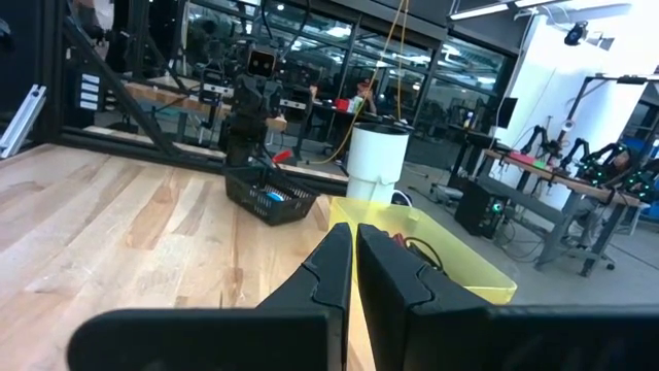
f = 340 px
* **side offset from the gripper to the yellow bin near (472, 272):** 0.198 m right.
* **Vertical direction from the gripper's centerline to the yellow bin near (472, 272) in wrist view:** Down.
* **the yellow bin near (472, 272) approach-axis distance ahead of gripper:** 0.318 m.
